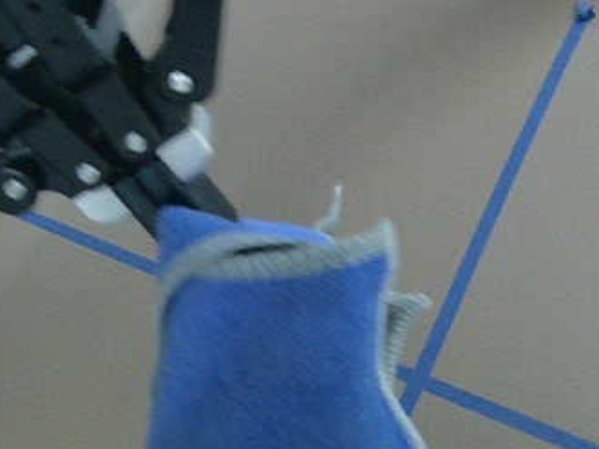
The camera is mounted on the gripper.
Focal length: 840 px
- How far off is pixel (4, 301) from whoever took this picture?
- Roughly 59.1cm.
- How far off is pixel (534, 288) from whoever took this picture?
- Roughly 54.9cm.
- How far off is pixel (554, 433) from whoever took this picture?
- Roughly 49.8cm.
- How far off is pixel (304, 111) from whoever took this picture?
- Roughly 65.1cm.
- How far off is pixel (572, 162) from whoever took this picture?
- Roughly 59.7cm.
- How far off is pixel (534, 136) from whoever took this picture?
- Roughly 61.2cm.
